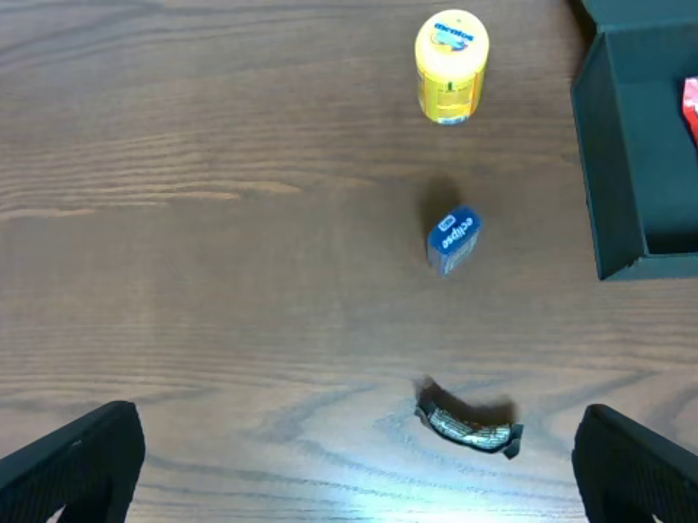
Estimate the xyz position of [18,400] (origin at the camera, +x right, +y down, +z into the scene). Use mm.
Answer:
(-317, 133, 451)

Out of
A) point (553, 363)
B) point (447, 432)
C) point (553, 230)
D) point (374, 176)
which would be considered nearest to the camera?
point (447, 432)

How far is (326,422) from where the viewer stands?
0.398m

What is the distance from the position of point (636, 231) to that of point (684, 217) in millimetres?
104

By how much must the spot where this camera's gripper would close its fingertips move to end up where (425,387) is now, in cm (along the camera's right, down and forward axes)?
(6.3, 7.1, 29.6)

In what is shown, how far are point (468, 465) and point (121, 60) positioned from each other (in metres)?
0.545

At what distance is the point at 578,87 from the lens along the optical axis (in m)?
0.412

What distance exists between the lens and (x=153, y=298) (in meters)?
0.452

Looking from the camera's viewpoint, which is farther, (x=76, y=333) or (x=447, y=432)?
(x=76, y=333)

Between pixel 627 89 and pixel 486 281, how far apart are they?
0.218m

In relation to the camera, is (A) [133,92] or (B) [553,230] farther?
(A) [133,92]

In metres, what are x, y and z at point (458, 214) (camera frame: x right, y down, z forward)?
(0.079, -0.034, 0.341)

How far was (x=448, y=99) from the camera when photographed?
399 mm

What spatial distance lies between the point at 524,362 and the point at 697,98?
264 mm

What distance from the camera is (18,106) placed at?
21.17 inches

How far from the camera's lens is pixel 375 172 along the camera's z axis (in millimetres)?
444

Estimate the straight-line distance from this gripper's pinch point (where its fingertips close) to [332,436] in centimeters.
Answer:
32.0

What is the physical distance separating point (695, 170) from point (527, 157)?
0.137 metres

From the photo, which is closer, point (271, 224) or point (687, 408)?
point (687, 408)

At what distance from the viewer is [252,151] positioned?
0.471 m

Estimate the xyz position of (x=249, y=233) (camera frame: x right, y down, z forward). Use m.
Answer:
(-0.095, -0.027, 0.450)

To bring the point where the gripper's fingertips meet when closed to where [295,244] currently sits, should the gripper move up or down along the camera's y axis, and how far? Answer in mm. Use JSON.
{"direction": "up", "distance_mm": 49}

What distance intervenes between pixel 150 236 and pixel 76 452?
1.391 feet

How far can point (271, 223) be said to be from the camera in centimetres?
44.9

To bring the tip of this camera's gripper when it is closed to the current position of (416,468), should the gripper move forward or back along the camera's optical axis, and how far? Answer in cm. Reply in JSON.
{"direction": "forward", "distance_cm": 28.3}

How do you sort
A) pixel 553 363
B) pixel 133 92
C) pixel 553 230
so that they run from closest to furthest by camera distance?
pixel 553 363
pixel 553 230
pixel 133 92

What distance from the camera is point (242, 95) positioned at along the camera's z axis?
1.604ft
